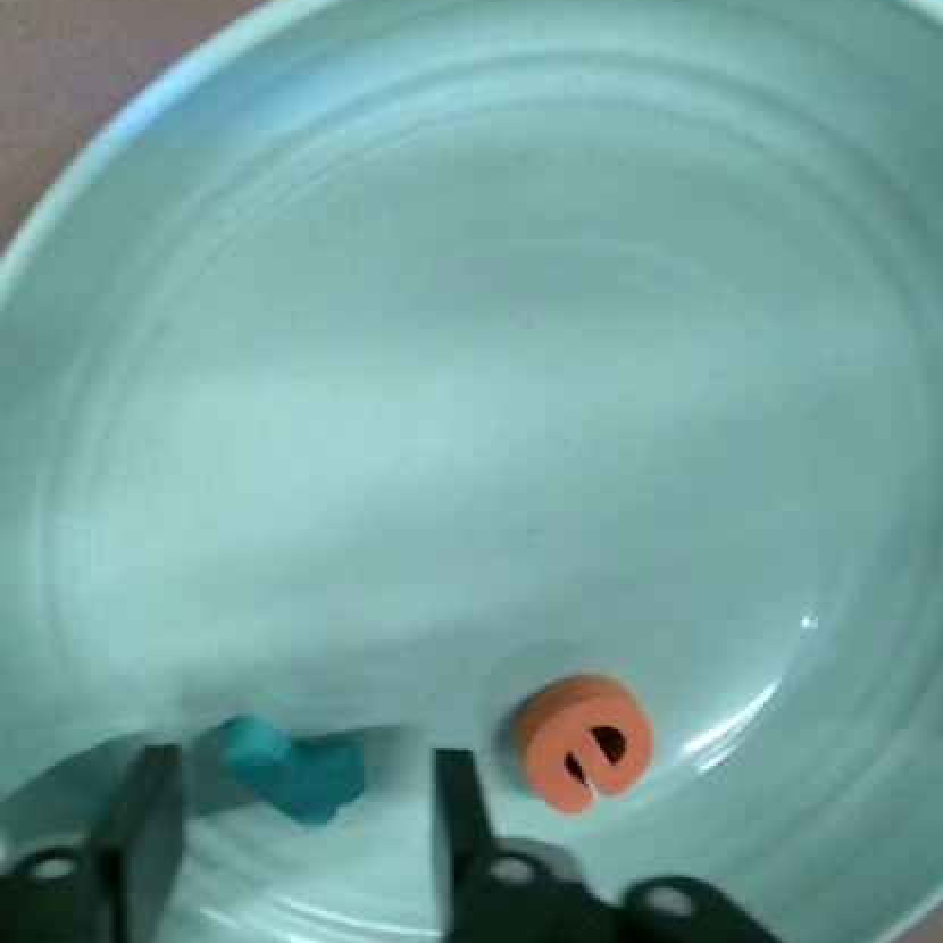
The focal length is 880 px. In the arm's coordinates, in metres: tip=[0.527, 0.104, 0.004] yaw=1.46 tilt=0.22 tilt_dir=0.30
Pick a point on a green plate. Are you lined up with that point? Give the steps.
Green plate: pixel (553, 305)
Going straight down, the gripper lands at: (311, 798)
Error right in the picture ≈ 0.042 m
Error up in the picture ≈ 0.089 m
Picture right, in the arm's axes = (cos(yaw), sin(yaw)) = (cos(1.46), sin(1.46)) = (0.111, 0.994)
Picture up, in the arm's axes = (-sin(yaw), cos(yaw)) = (-0.994, 0.111)
Move = error right · picture right + error up · picture up = 0.042 · (0.111, 0.994) + 0.089 · (-0.994, 0.111) = (-0.084, 0.052) m
Target = tip + move = (0.527, 0.104) + (-0.084, 0.052) = (0.443, 0.156) m
Length of the move = √((-0.084)² + 0.052²) = 0.099 m
Lined up (within 0.02 m)? 0.099 ≥ 0.02, so no
